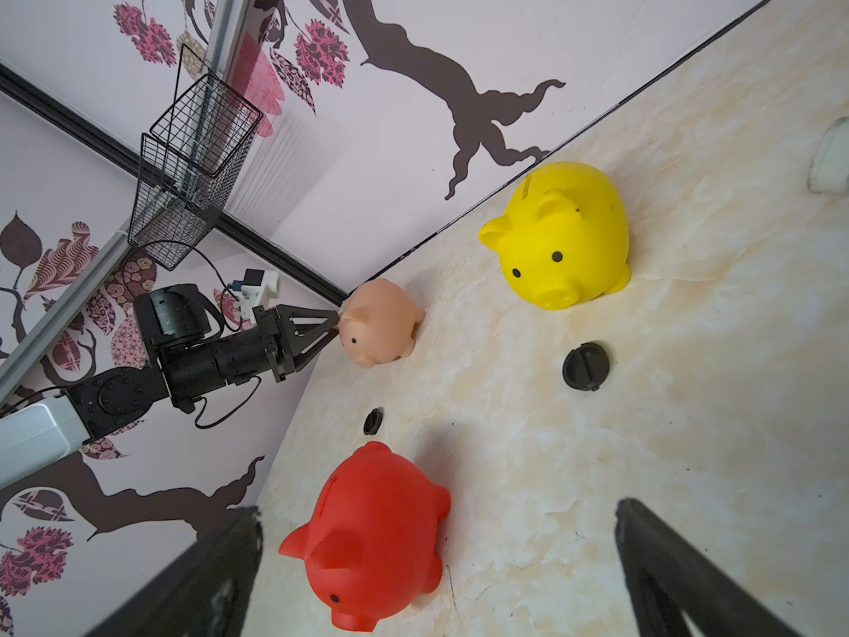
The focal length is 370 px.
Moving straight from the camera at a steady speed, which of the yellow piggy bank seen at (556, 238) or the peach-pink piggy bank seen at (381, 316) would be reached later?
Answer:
The peach-pink piggy bank
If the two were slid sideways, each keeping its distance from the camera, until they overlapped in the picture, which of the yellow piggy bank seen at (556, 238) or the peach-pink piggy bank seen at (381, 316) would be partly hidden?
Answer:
The peach-pink piggy bank
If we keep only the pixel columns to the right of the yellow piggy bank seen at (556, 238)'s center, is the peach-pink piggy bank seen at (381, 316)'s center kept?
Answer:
No
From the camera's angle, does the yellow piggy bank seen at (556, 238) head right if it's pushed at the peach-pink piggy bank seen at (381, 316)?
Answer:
No
